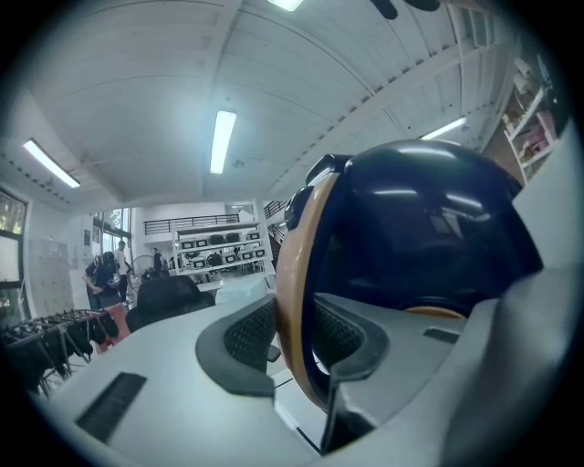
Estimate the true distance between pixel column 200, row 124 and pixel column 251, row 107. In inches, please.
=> Just about 26.5in.
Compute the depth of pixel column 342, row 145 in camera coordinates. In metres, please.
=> I'd estimate 2.426m.
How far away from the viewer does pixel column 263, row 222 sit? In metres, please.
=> Around 3.646m.
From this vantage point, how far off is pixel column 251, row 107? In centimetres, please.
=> I'd estimate 132.3cm.
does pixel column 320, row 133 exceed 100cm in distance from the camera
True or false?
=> true
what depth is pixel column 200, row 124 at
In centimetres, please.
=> Estimated at 128.8cm.
